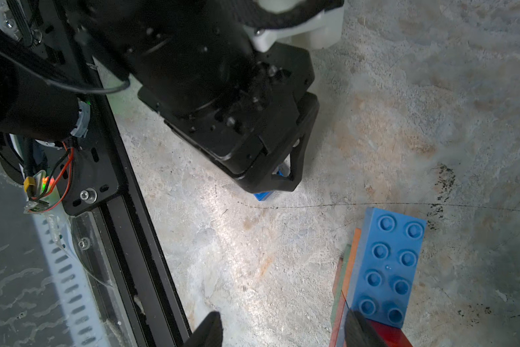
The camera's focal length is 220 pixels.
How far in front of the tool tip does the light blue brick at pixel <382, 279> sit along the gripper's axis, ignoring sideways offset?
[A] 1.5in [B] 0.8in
A
